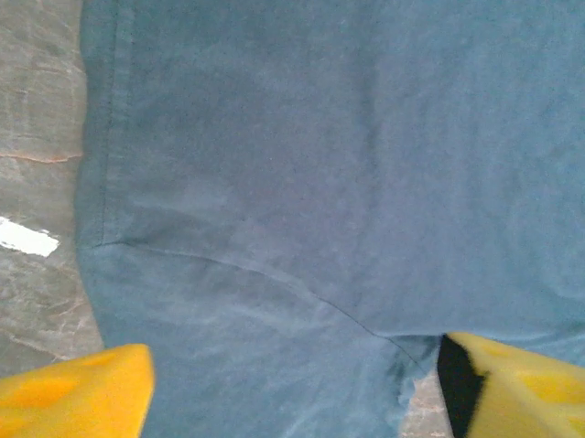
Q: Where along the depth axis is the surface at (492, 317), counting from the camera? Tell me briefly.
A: From where the picture was taken, the surface at (492, 317) is about 26.6 cm away.
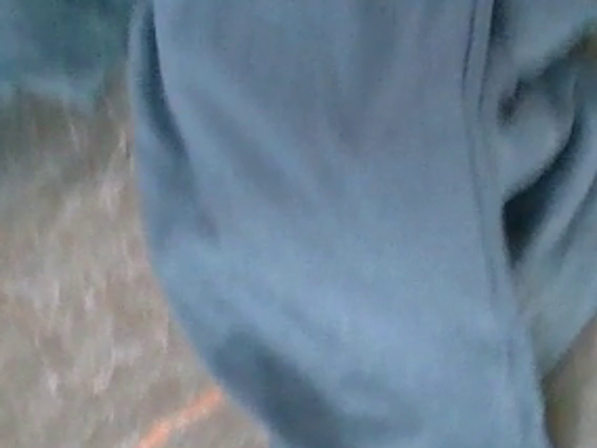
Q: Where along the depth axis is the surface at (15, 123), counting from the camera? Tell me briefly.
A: From where the picture was taken, the surface at (15, 123) is about 33.4 cm away.
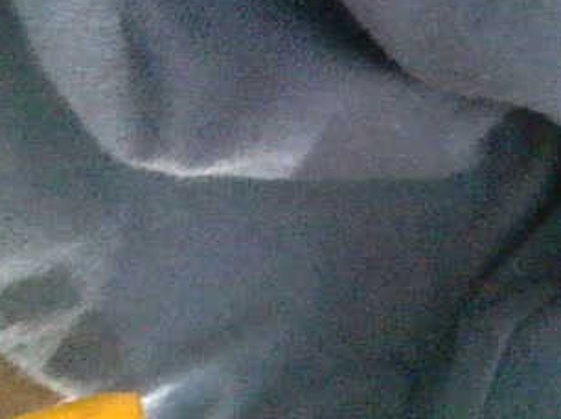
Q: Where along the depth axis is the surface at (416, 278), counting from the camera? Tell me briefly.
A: From where the picture was taken, the surface at (416, 278) is about 10.2 cm away.
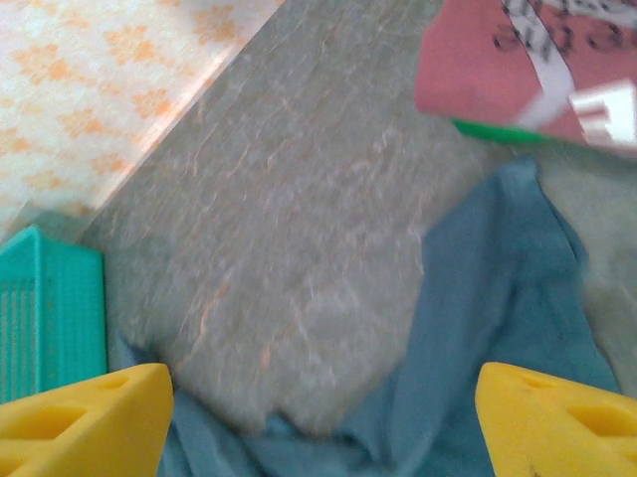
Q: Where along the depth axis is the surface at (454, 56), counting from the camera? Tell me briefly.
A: From where the picture was taken, the surface at (454, 56) is about 20.0 cm away.
